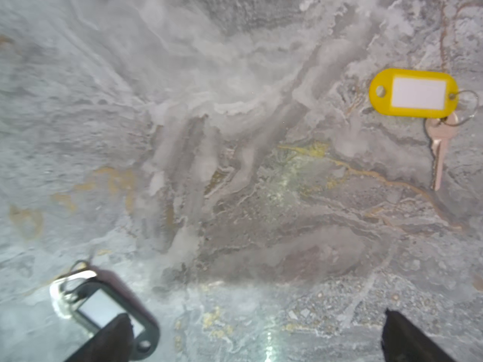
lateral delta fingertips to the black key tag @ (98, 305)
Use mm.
left by 77
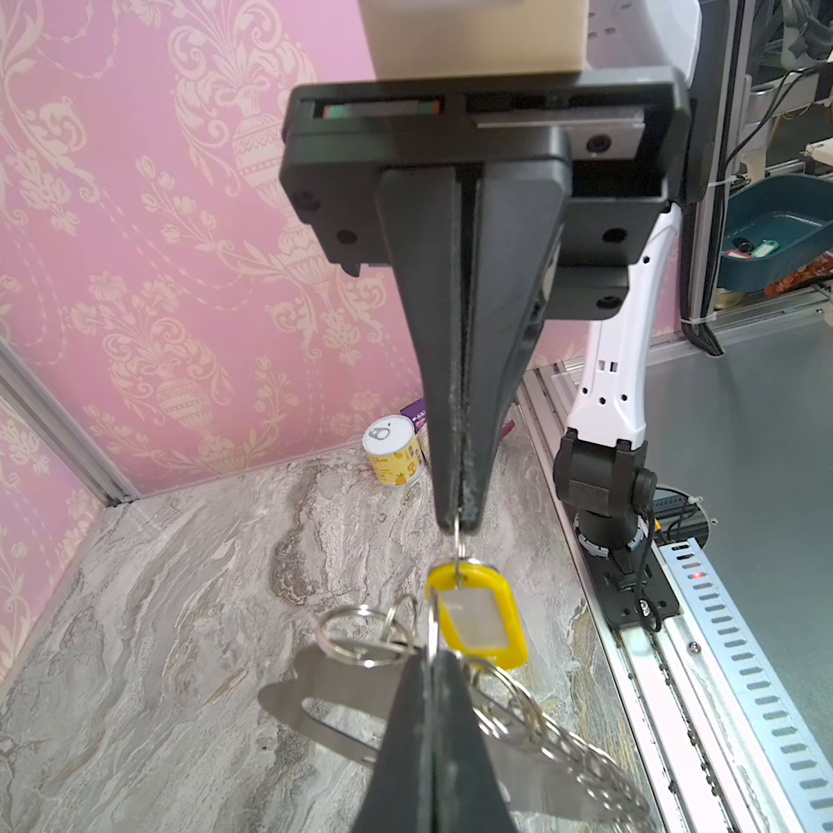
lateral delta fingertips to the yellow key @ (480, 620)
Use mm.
right by 13
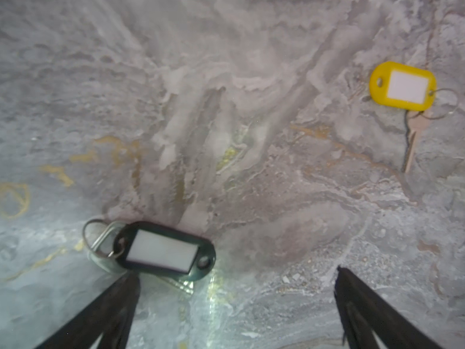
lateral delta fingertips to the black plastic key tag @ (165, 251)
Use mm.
left by 33
